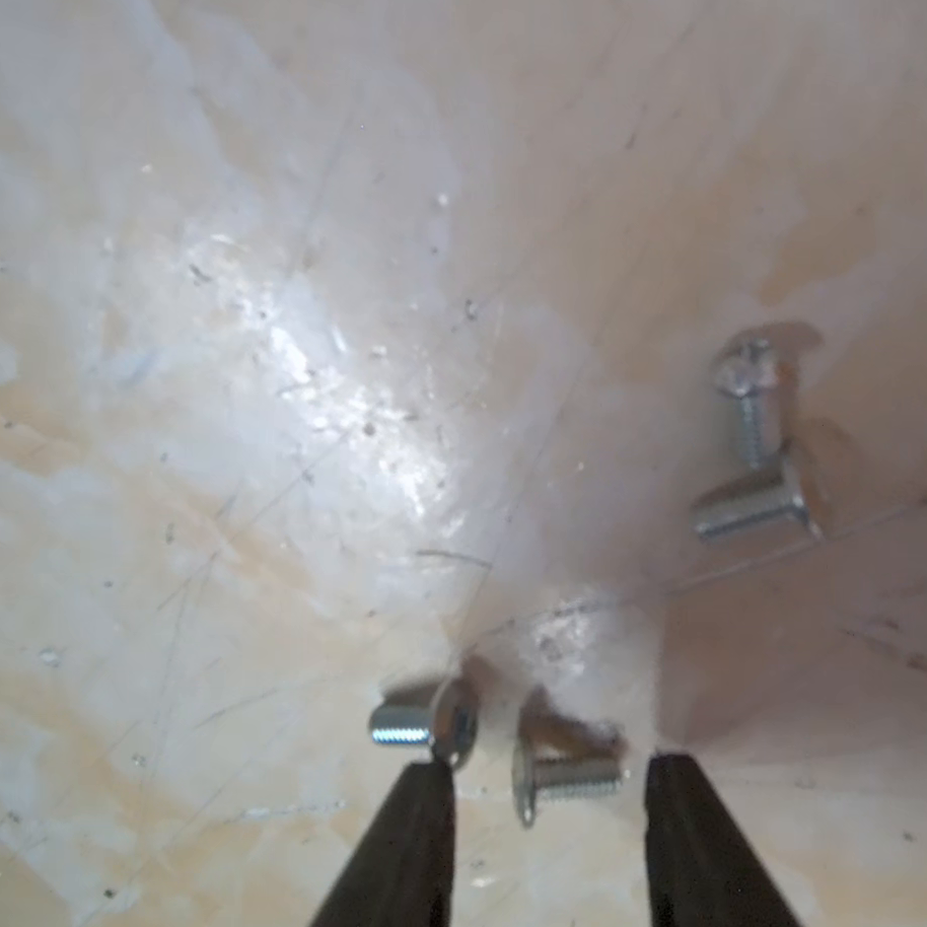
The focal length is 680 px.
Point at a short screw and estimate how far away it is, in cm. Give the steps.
Pixel: (747, 373)
Endpoints: (746, 339), (749, 467)
Span in pixels = √((749 - 746)² + (467 - 339)²) = 128 px
Actual span ≈ 1.5 cm
Depth = focal length · actual span / span in pixels = 680 · 1.5 / 128 = 8.0 cm
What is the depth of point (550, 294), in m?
0.082
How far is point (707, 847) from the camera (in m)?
0.077
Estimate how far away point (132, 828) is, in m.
0.124
